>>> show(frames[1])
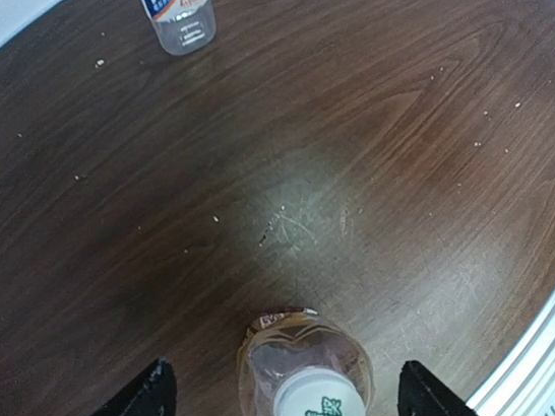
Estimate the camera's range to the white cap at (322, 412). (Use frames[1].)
That's 3.8 inches.
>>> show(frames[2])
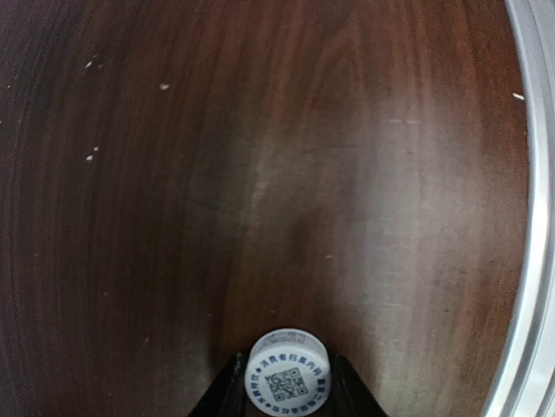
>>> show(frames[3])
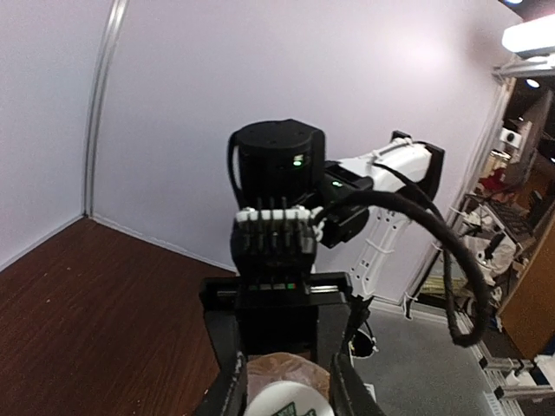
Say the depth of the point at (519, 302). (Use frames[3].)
The depth is 84.1 inches.
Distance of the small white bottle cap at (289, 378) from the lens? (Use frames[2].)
3.3 inches or so.
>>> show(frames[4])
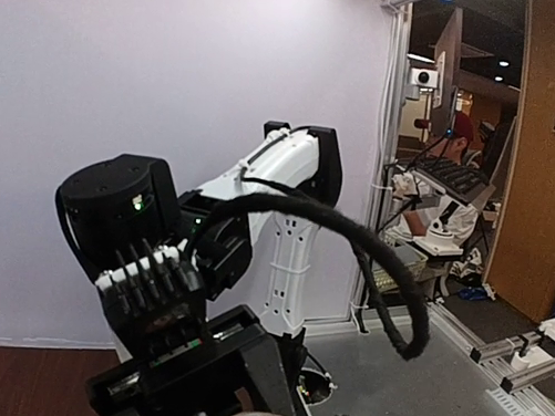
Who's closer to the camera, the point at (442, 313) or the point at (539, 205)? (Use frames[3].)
The point at (442, 313) is the nearer one.
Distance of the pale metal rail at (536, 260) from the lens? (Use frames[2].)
About 3.6 inches.
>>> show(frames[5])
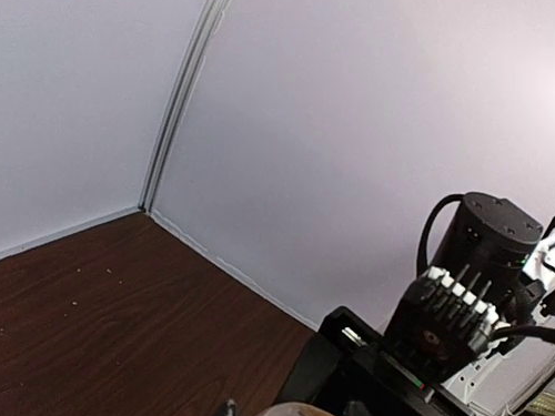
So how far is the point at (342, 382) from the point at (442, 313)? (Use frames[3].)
That's roughly 36.8 inches.
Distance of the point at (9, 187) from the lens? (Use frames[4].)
Roughly 22.9 inches.
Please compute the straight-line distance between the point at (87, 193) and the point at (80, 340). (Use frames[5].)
Roughly 13.5 inches.
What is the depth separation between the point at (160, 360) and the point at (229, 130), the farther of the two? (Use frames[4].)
Depth difference is 20.0 inches.
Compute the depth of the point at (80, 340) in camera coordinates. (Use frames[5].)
I'd estimate 19.2 inches.
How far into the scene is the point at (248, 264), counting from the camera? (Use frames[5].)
About 33.0 inches.
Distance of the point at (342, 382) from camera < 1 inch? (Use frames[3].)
no
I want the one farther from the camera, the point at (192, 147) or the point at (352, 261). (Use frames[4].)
The point at (352, 261) is the farther one.
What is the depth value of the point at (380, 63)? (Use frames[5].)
It's about 25.2 inches away.
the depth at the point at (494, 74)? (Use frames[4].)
Depth: 141.8 inches.
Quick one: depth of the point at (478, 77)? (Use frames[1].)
I'd estimate 13.7 inches.
